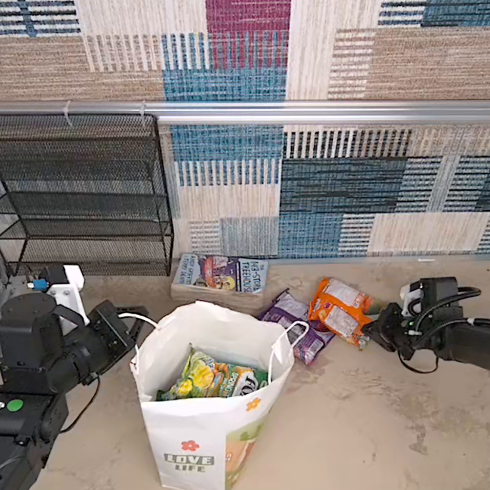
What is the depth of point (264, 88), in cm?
96.8
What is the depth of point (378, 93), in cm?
98.7
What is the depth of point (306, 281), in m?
1.21
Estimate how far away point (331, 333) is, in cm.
109.0
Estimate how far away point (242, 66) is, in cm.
93.1
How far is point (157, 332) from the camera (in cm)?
78.7
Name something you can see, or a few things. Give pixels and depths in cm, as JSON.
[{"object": "white paper bag with illustration", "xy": [212, 380], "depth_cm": 84.7}, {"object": "green Fox's Spring Tea bag", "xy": [201, 376], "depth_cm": 84.3}, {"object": "black wire shelf rack", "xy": [36, 172], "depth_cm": 107.2}, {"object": "paperback book", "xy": [228, 273], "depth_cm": 119.6}]
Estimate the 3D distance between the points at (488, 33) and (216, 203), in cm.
57.9
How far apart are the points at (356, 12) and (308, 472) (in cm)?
76.1
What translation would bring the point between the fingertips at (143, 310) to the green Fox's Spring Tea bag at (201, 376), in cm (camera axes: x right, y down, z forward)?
7.4, 10.2, 8.3
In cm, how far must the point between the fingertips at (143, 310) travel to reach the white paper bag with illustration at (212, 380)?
16.6
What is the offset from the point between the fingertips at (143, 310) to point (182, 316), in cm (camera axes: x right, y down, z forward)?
5.0, 0.9, 4.0
